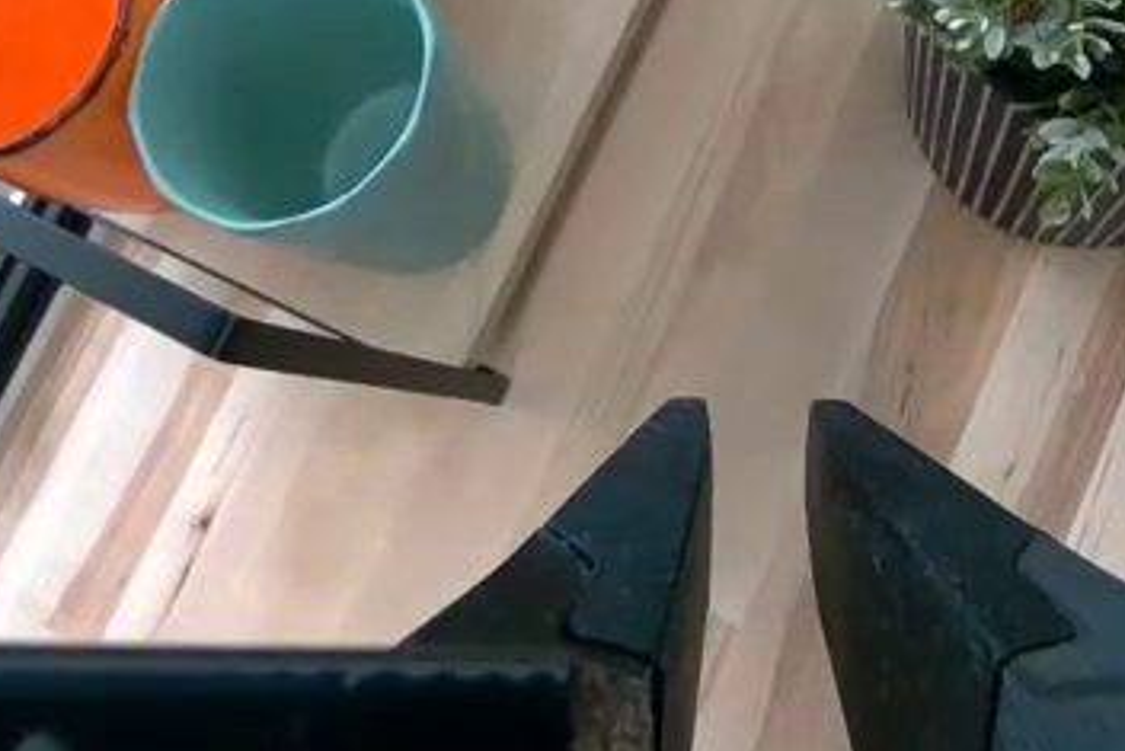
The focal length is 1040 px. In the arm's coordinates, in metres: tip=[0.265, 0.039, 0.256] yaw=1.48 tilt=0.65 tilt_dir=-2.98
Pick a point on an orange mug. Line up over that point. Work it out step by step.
Orange mug: at (4, 43)
Where the gripper would land: (847, 527)
Error right in the image ≈ -0.240 m
Error up in the image ≈ 0.138 m
Image right, in the arm's axes = (cos(yaw), sin(yaw)) = (cos(1.48), sin(1.48)) = (0.091, 0.996)
Image up, in the arm's axes = (-sin(yaw), cos(yaw)) = (-0.996, 0.091)
Move = error right × image right + error up × image up = -0.240 × (0.091, 0.996) + 0.138 × (-0.996, 0.091) = (-0.159, -0.226) m
New position = tip + move = (0.265, 0.039) + (-0.159, -0.226) = (0.106, -0.187) m
Length of the move = √((-0.159)² + (-0.226)²) = 0.276 m
Lined up before moving (within 0.02 m)? 0.276 ≥ 0.02, so no
